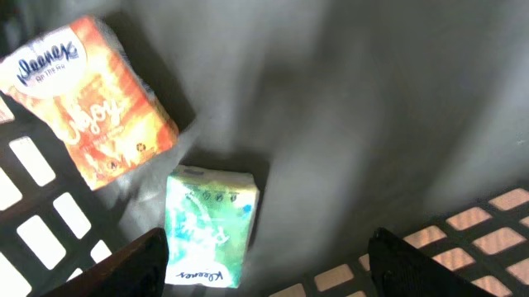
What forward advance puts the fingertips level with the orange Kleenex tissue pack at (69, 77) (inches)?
Looks like 2.2 inches.
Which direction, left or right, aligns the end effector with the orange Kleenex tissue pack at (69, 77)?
For the orange Kleenex tissue pack at (69, 77), it's left.
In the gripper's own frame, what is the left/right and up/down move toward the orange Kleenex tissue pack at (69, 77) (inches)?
To center the orange Kleenex tissue pack at (69, 77) on the tool axis, the gripper moves 3.6 inches to the left and 1.9 inches up.
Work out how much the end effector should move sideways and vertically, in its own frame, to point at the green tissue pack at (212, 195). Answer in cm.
The in-plane displacement from the gripper axis to the green tissue pack at (212, 195) amounts to 3.1 centimetres to the left and 2.0 centimetres down.
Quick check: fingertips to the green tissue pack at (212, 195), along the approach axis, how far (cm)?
5.7 centimetres in the pointing direction.
